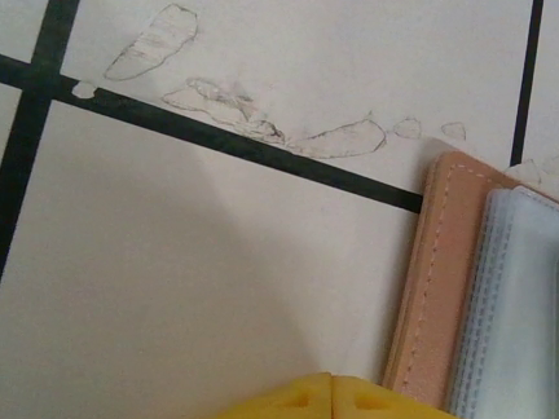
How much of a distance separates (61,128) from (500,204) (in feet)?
0.27

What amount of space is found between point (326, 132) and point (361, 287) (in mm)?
31

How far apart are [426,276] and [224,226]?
43 mm

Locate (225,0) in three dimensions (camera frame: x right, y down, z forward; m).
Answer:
(-0.009, -0.036, 0.089)

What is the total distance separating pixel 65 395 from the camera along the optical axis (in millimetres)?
76

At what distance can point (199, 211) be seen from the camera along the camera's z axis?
86 millimetres

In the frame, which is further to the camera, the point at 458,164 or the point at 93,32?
the point at 458,164

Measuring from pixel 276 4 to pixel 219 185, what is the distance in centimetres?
3.5

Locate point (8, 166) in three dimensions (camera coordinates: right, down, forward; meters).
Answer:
(-0.038, -0.006, 0.075)

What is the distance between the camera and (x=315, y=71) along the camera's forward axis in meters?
0.10

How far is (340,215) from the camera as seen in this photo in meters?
0.10

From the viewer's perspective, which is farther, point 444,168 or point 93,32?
point 444,168

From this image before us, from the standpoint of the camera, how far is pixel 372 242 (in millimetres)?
101

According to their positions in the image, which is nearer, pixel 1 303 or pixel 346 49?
pixel 1 303

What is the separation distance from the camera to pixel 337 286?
0.318ft

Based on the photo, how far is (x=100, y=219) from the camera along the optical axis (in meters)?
0.08

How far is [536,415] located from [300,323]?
56 millimetres

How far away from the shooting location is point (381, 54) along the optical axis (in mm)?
103

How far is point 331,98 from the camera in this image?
9.8cm

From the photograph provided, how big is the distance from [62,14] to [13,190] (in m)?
0.03

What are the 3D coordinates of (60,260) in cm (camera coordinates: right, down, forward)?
(-3.2, 0.7, 7.7)
